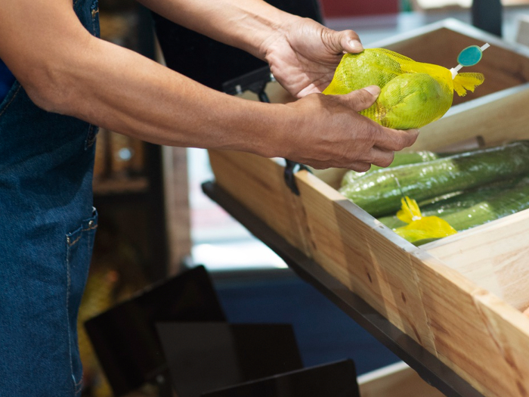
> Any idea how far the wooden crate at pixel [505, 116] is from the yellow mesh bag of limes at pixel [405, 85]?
42 centimetres.
